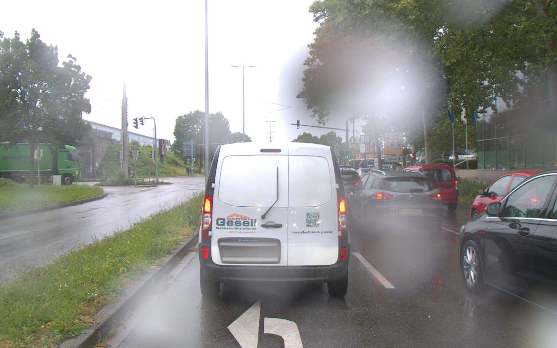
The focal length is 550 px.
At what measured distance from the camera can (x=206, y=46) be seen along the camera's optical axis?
69.5 ft

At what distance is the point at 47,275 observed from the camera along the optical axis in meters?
6.69

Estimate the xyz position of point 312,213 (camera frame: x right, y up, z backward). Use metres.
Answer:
(0.37, -0.41, -6.03)

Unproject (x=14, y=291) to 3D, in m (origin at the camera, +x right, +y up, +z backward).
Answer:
(-2.62, -1.12, -5.56)

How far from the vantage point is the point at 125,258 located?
317 inches

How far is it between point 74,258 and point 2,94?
96.5ft

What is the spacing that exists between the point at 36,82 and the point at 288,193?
28.1 meters

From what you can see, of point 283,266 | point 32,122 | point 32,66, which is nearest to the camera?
point 283,266

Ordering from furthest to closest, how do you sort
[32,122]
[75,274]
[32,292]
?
1. [32,122]
2. [75,274]
3. [32,292]

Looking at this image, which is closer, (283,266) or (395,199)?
(283,266)

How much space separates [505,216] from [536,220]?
25.3 inches

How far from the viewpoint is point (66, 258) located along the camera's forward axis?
28.0 ft

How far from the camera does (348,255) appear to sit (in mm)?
6063

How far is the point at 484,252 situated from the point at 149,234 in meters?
5.46

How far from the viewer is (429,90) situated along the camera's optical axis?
33634 mm

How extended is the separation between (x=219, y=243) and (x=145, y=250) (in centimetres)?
233

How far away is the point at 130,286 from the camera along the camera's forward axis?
6288 millimetres

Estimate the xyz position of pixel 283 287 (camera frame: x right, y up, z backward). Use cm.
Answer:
(6, -117, -597)

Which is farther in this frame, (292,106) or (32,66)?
(32,66)

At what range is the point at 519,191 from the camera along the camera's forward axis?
19.9 ft

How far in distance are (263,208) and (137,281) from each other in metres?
1.86

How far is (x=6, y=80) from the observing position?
30.2 meters
